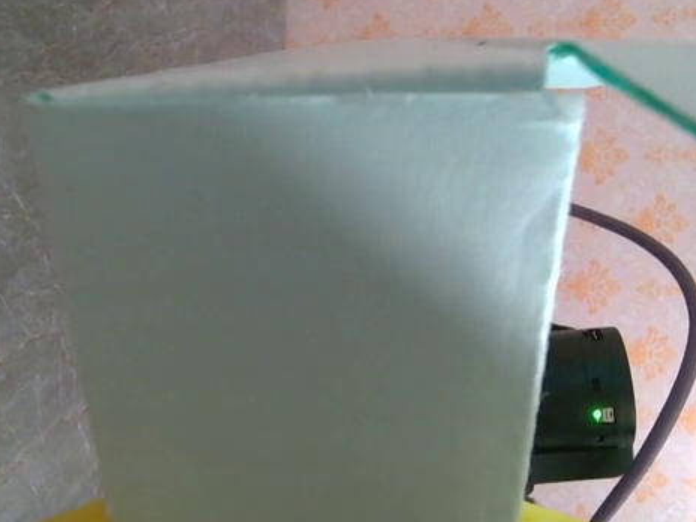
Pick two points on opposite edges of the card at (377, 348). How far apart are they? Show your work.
Actual span ≈ 4.1 cm
Edge pixels: (74, 348), (546, 348)
Apparent span = 546 − 74 = 472 px
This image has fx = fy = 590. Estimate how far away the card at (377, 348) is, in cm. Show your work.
Depth = focal length × actual span / apparent span = 590 × 4.1 / 472 = 5.1 cm
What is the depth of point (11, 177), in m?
0.28
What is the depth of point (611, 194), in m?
0.64
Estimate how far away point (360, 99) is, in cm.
4.4
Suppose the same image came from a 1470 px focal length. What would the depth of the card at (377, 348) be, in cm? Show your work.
Depth = focal length × actual span / apparent span = 1470 × 4.1 / 472 = 12.8 cm
